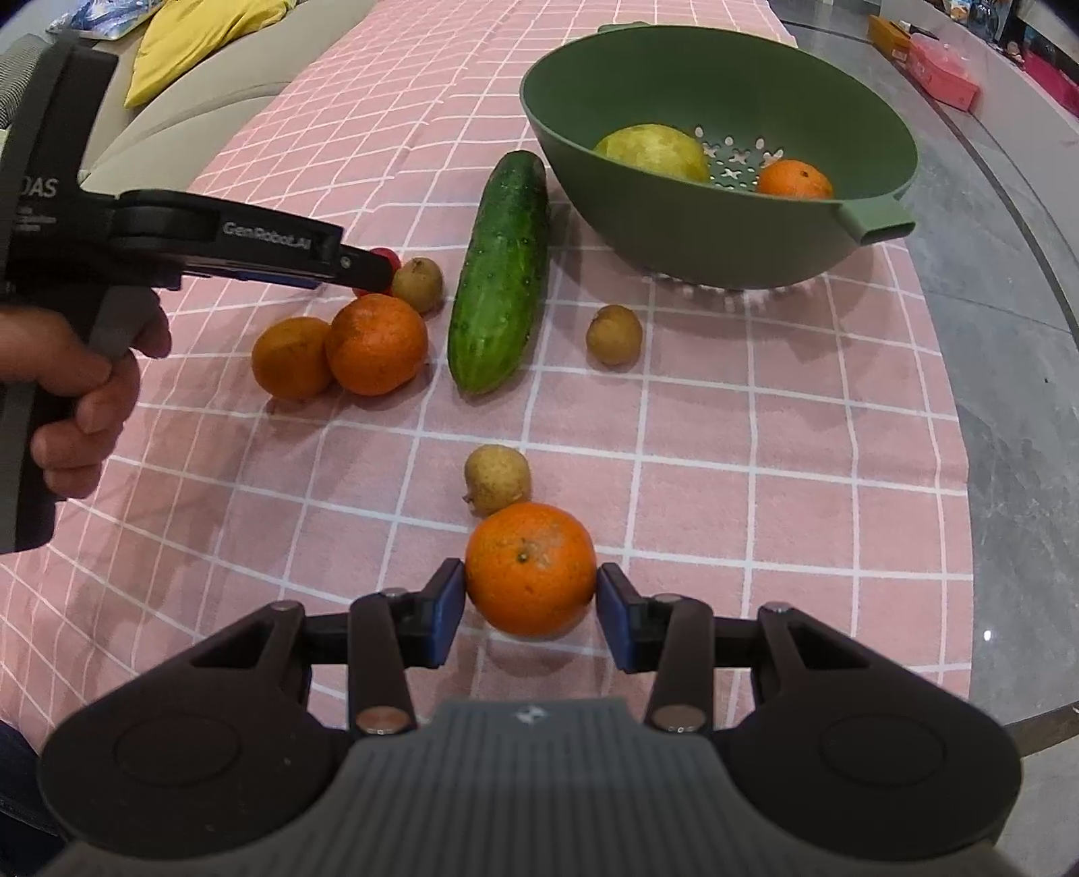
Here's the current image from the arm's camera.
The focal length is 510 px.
Given a maximum jaw aperture of 20 mm, is the held orange at column 531, row 571 too wide to be grasped between the jaws?
Answer: Yes
To reach the yellow fruit at column 653, row 151, does the green colander bowl at column 870, row 223 need to go left or right, judging by the image?
Answer: left
Is the cucumber under 80 mm wide?
Answer: Yes
From the viewpoint of the camera, is the cucumber to the right or left of the small orange at column 794, row 181?
Answer: left
one word, left or right: which side of the green colander bowl at column 870, row 223 is the held orange at column 531, row 571 on in the picture?
Answer: left
Moving the cucumber toward the held orange at column 531, row 571: up or down, as seen in the picture?
Answer: down
